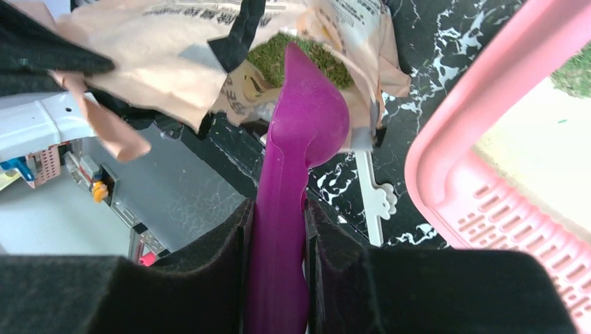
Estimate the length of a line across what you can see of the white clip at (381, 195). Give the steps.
Real size ≈ 4.5 cm
Edge pixels: (362, 199), (394, 194)
Apparent size = √((394 − 362)² + (199 − 194)²) = 32 px
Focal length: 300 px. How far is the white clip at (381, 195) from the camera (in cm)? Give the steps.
Distance from the camera = focal length × real size ÷ apparent size = 300 × 4.5 ÷ 32 = 42.2 cm
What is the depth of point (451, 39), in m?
0.30
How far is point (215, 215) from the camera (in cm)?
64.0
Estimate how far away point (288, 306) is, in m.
0.10
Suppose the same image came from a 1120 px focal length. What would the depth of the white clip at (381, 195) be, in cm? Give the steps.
Distance from the camera = focal length × real size ÷ apparent size = 1120 × 4.5 ÷ 32 = 157.5 cm
